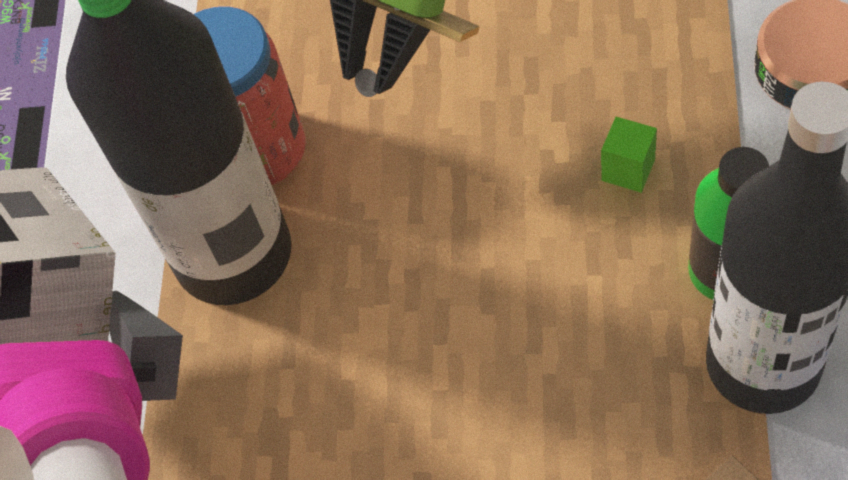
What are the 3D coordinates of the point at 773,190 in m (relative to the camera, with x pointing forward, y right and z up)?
(0.745, 0.182, 0.026)

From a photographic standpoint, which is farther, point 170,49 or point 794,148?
point 170,49

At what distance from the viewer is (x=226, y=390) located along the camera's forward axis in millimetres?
981

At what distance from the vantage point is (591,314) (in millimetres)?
978

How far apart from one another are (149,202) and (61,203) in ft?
0.17

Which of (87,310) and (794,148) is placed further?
(87,310)

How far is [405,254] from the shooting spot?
1.02 metres

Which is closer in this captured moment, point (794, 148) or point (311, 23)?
point (794, 148)

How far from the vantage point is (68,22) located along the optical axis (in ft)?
3.79

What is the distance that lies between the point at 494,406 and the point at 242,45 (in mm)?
294

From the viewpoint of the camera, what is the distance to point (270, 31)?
1.12 metres

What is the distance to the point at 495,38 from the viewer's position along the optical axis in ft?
3.60

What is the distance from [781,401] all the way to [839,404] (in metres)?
0.05

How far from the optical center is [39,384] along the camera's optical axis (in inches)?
27.74

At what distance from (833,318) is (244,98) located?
0.41 m

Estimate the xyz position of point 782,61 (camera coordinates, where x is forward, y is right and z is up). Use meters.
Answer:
(1.020, 0.255, 0.127)

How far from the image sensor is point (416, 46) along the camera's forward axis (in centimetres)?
94.6
